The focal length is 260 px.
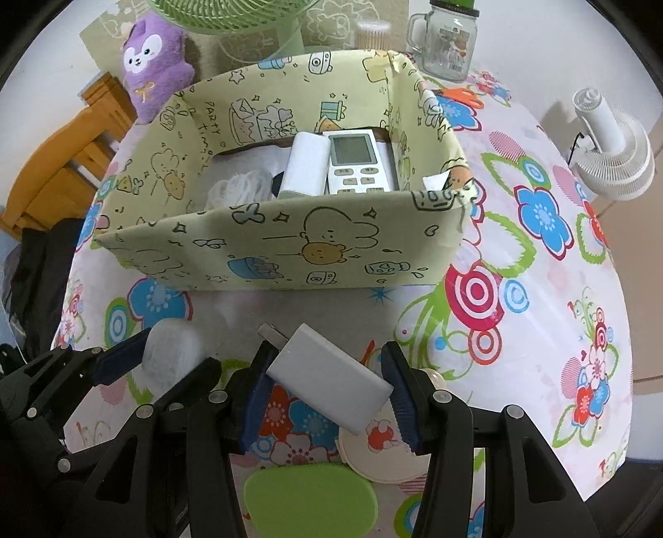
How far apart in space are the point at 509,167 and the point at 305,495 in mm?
348

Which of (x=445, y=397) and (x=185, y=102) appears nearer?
(x=445, y=397)

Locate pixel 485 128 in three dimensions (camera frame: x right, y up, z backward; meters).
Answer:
(0.192, 0.191, -0.226)

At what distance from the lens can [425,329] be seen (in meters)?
0.16

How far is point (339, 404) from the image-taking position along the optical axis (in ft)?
0.29

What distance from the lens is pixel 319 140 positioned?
0.520 feet

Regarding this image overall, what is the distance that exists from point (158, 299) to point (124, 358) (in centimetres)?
9.1

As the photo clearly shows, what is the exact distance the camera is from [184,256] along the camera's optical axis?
0.12 metres

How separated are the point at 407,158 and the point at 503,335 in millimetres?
143

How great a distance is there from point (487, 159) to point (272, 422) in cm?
30.9

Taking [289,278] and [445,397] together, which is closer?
[445,397]

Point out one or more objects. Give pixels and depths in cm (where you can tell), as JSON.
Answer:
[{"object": "cotton swab tub", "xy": [373, 32]}, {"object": "box", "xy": [289, 252], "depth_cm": 11.3}, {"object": "glass jar mug", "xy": [446, 45]}, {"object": "white charger plug", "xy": [331, 374], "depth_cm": 9.2}, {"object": "cream lid", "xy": [381, 455], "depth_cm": 13.1}, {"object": "white block", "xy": [306, 165], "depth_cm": 15.2}]

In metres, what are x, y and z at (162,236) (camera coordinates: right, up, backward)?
(-0.075, 0.021, -0.096)

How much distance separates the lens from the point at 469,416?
0.06 m

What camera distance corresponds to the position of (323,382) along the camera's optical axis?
9.2cm

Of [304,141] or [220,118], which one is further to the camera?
[220,118]

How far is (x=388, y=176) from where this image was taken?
0.641 ft

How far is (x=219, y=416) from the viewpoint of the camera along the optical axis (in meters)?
0.07
